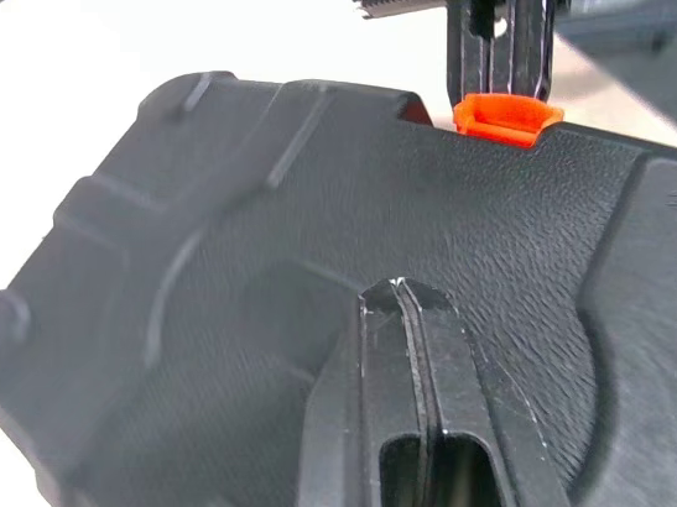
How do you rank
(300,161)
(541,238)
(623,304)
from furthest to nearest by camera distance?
(300,161)
(541,238)
(623,304)

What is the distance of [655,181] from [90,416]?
0.513 ft

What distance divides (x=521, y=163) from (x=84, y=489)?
0.140 m

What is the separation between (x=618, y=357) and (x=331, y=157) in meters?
0.091

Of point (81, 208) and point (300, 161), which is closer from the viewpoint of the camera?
point (300, 161)

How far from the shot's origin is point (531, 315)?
0.117m

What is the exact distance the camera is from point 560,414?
9.5 centimetres

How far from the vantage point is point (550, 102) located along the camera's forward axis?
0.553 feet

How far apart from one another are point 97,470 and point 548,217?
0.429 ft

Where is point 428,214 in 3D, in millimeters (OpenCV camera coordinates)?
(26, -11, 141)

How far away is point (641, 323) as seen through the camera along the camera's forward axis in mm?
98

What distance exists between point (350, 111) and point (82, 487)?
0.126 metres

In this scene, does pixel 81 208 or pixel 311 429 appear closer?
pixel 311 429

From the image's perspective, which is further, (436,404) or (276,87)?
(276,87)

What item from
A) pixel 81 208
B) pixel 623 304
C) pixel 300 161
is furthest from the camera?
pixel 81 208

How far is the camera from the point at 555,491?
5.4 centimetres

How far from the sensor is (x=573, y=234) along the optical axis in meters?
0.113

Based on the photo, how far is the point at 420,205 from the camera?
14.3cm

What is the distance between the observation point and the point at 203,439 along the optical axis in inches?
5.11

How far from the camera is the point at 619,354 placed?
9.6cm

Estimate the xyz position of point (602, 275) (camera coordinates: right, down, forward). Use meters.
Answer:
(0.057, 0.005, 0.104)

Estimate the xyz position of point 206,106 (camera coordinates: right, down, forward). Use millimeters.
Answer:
(-48, -53, 182)

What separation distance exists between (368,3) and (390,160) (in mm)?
63
